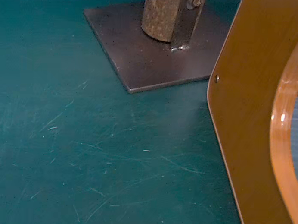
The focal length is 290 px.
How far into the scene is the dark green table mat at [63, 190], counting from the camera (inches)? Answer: 7.2 in
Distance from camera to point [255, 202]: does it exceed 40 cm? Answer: no
